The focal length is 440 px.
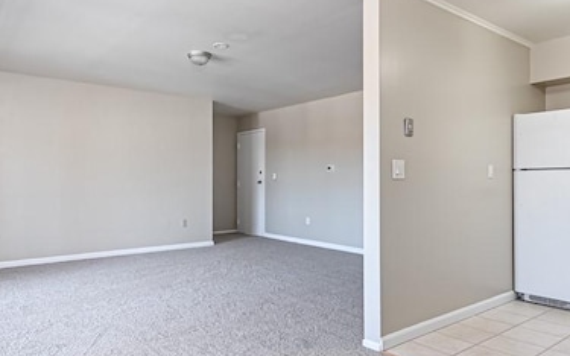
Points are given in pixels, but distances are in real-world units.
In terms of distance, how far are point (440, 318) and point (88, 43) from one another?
382 centimetres

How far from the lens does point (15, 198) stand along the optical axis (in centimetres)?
501

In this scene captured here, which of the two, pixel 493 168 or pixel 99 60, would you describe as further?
pixel 99 60

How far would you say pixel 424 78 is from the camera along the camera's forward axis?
314cm

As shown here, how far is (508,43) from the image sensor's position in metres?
4.02

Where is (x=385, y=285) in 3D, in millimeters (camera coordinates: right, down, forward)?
(620, 681, 2768)

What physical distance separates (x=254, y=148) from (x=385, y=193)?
223 inches

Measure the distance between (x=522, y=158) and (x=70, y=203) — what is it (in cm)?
507

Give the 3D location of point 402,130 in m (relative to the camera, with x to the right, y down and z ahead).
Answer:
(0.75, -0.30, 2.95)

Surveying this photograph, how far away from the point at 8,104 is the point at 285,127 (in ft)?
14.1

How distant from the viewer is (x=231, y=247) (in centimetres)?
671

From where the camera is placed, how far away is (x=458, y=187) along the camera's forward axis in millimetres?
3423

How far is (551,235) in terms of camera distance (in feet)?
12.4

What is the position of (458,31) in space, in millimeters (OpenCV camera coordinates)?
(1265, -1074, 3465)

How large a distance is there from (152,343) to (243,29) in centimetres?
263

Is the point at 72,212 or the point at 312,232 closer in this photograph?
the point at 72,212

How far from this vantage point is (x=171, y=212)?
6462mm

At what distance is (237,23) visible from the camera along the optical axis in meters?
3.65

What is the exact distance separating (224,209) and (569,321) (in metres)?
6.10

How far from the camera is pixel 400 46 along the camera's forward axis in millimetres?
2952

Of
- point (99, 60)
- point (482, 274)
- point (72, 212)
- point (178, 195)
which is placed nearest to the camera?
point (482, 274)

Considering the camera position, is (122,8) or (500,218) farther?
(500,218)

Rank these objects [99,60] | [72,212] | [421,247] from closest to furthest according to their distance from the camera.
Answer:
[421,247]
[99,60]
[72,212]
